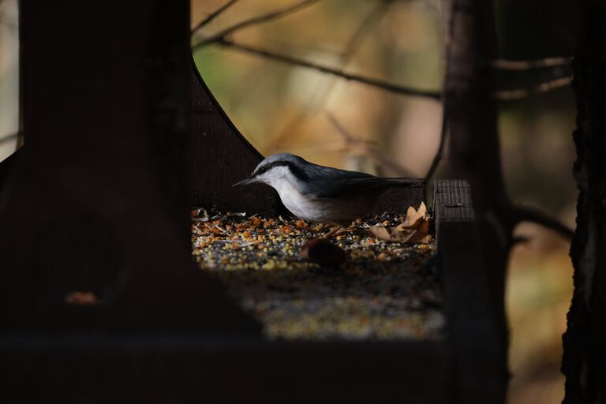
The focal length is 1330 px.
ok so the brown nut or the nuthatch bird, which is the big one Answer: nuthatch bird
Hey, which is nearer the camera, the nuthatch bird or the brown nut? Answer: brown nut
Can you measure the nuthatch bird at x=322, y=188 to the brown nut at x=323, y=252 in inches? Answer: 7.6
